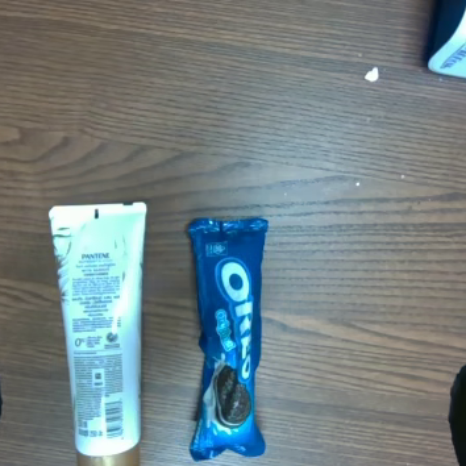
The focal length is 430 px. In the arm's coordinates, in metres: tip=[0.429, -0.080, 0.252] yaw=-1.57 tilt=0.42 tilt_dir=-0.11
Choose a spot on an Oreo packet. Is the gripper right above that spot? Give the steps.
Oreo packet: pixel (227, 242)
Going straight down, the gripper lands at: (204, 272)
Error right in the image ≈ 0.017 m
Error up in the image ≈ 0.023 m
Image right, in the arm's axes = (cos(yaw), sin(yaw)) = (cos(-1.57), sin(-1.57)) = (0.001, -1.000)
Image up, in the arm's axes = (-sin(yaw), cos(yaw)) = (1.000, 0.001)
Move = error right × image right + error up × image up = 0.017 × (0.001, -1.000) + 0.023 × (1.000, 0.001) = (0.023, -0.017) m
New position = tip + move = (0.429, -0.080) + (0.023, -0.017) = (0.452, -0.097) m
Distance to move = √(0.023² + (-0.017)²) = 0.029 m
Lined up (within 0.02 m)? 0.029 ≥ 0.02, so no
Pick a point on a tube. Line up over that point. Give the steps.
Tube: pixel (99, 231)
Going straight down, the gripper lands at: (204, 272)
Error right in the image ≈ -0.083 m
Error up in the image ≈ 0.031 m
Image right, in the arm's axes = (cos(yaw), sin(yaw)) = (cos(-1.57), sin(-1.57)) = (0.001, -1.000)
Image up, in the arm's axes = (-sin(yaw), cos(yaw)) = (1.000, 0.001)
Move = error right × image right + error up × image up = -0.083 × (0.001, -1.000) + 0.031 × (1.000, 0.001) = (0.031, 0.083) m
New position = tip + move = (0.429, -0.080) + (0.031, 0.083) = (0.460, 0.003) m
Distance to move = √(0.031² + 0.083²) = 0.089 m
Lined up before the move (within 0.02 m)? 0.089 ≥ 0.02, so no
